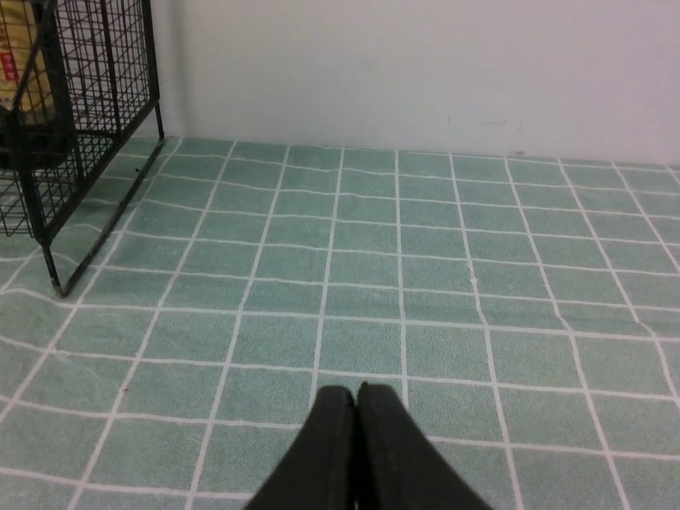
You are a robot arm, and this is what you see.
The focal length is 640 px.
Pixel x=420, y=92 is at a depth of 548 millimeters.
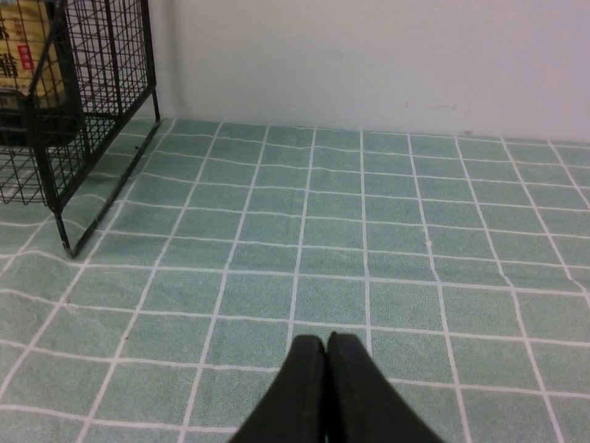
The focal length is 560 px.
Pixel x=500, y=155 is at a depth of 538 millimeters.
